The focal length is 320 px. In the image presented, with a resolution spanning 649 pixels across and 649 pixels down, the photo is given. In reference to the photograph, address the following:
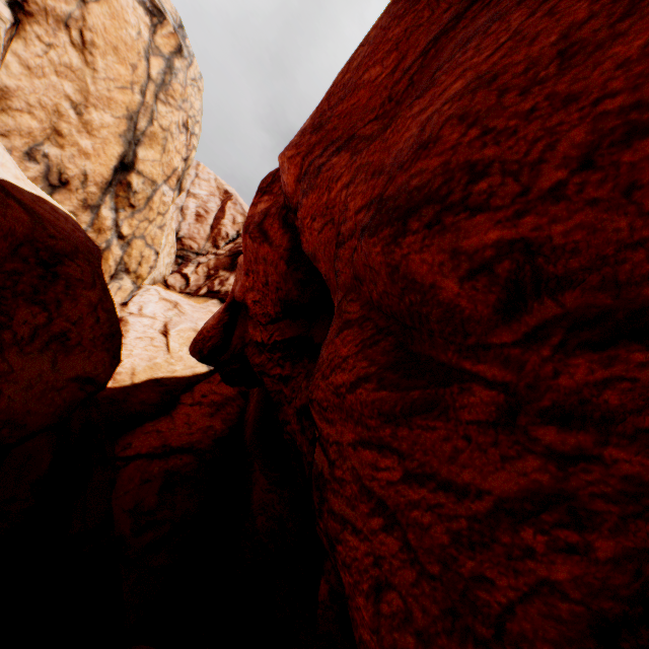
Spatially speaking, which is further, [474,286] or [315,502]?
[315,502]

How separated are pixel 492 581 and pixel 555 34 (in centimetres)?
362

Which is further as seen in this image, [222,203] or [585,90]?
[222,203]

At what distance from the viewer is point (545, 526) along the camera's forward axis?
6.50 ft

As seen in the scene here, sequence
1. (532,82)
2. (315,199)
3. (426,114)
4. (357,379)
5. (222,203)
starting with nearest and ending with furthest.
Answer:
(532,82) → (426,114) → (357,379) → (315,199) → (222,203)

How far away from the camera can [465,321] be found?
7.27 feet

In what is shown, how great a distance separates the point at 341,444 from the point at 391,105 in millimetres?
3823

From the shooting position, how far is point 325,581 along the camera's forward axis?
10.2 metres

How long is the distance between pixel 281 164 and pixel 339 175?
162 cm

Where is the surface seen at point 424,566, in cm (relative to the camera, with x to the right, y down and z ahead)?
(78, 189, 254)

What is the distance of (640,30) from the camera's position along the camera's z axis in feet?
5.81

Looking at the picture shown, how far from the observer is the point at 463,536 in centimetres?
235

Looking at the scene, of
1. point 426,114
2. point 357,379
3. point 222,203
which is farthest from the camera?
point 222,203

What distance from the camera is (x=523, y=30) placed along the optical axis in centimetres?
230

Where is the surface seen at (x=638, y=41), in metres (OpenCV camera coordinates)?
(1.70, -1.54, 1.76)

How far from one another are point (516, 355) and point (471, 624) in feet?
6.11

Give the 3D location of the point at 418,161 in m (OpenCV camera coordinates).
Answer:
(0.72, -1.24, 2.47)

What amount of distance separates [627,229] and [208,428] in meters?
18.9

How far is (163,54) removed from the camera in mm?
17516

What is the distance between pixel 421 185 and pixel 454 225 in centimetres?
50

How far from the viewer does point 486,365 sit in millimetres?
2217

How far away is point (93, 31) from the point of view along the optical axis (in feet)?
45.3

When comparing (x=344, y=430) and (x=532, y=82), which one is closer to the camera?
(x=532, y=82)
